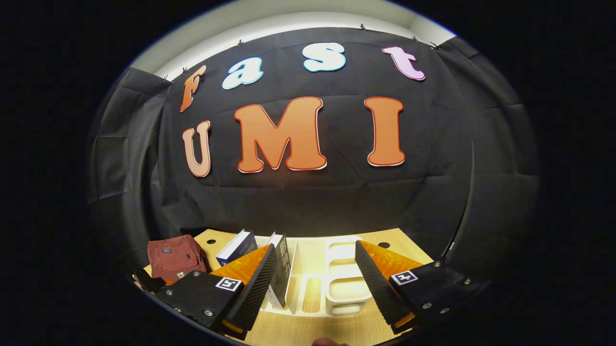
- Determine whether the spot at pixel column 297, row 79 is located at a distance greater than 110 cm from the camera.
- nope
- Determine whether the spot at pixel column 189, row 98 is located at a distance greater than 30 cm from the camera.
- yep
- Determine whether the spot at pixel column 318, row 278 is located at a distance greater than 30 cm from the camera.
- yep
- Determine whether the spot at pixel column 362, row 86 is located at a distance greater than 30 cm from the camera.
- yep
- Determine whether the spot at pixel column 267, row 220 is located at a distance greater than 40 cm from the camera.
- yep
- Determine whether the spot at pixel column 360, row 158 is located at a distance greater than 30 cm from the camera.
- yep
